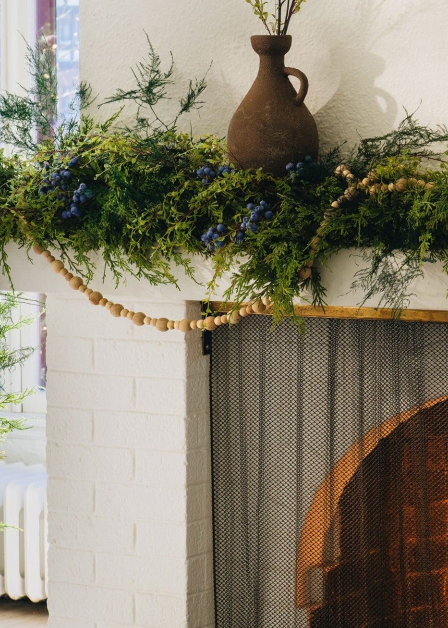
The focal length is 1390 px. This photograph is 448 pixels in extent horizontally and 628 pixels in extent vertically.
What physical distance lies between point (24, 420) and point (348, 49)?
7.31 ft

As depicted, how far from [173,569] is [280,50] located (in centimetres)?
111

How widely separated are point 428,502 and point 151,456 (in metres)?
0.59

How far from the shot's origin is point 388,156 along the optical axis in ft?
8.66

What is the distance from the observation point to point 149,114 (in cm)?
298

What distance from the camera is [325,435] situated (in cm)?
288

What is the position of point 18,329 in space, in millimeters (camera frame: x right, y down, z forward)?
(-676, 50, 4592)

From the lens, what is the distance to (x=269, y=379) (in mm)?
2939

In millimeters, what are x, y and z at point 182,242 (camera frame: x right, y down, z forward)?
(-79, -137, 2666)

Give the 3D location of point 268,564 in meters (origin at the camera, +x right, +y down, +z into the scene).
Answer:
(0.09, 0.52, 2.97)

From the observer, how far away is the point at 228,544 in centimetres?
301

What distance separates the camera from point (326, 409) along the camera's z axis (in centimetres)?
287

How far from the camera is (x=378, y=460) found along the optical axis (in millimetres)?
2839

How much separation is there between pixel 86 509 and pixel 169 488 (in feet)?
0.71

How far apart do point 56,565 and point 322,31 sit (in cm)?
129

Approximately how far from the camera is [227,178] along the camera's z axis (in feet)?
8.61

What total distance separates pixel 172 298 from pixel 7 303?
23.5 inches

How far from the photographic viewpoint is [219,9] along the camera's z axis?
9.46 ft
